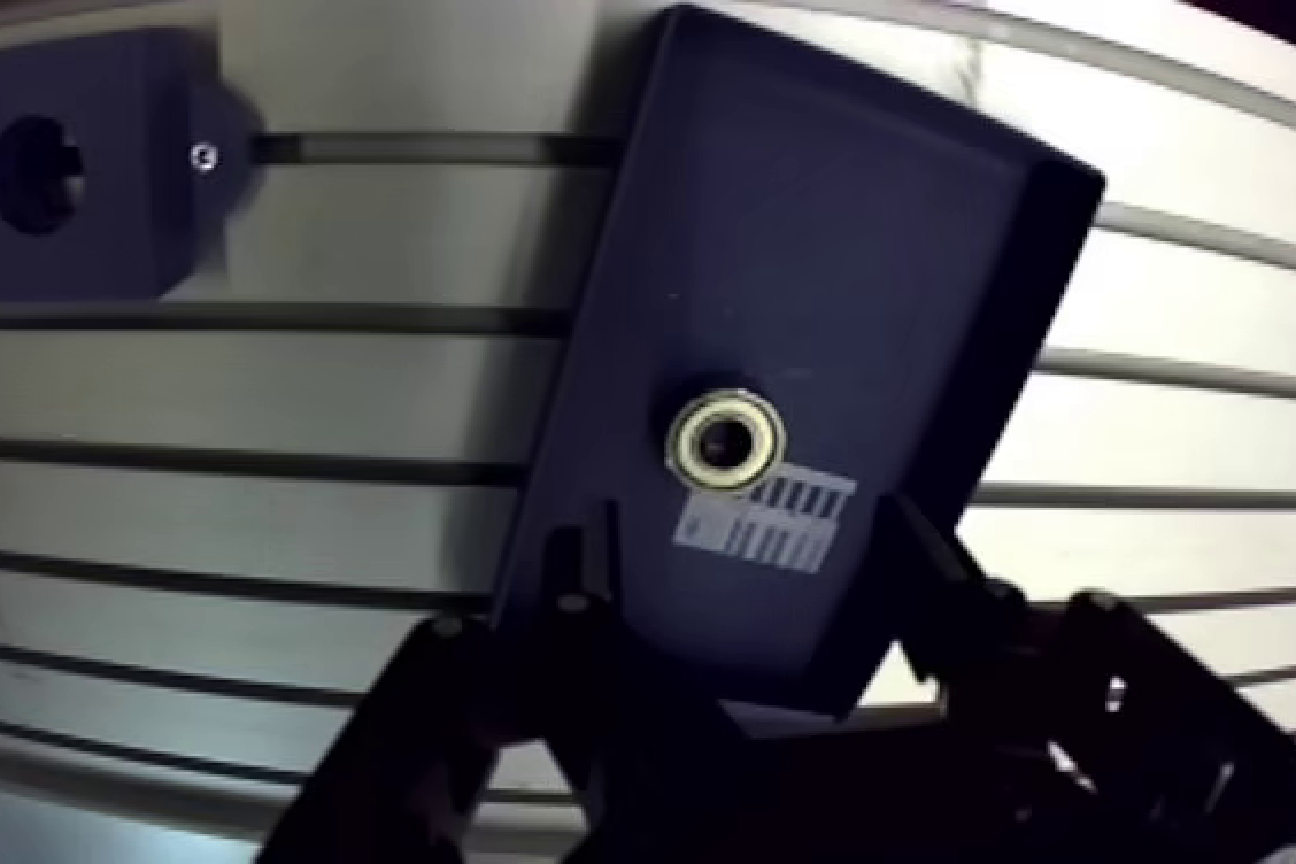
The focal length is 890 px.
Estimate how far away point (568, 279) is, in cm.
24.5
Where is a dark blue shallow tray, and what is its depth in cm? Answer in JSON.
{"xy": [844, 233], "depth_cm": 23.3}
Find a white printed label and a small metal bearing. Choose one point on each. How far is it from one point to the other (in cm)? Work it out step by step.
White printed label: pixel (768, 527), depth ≈ 27.4 cm
Small metal bearing: pixel (727, 442), depth ≈ 25.7 cm
Gap across the image ≈ 3.1 cm
Depth gap = 27.4 − 25.7 = 1.7 cm
Straight-line distance = √(gap across the image² + depth gap²) = √(3.1² + 1.7²) = 3.5 cm
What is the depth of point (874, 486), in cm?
26.8
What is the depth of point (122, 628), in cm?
30.0
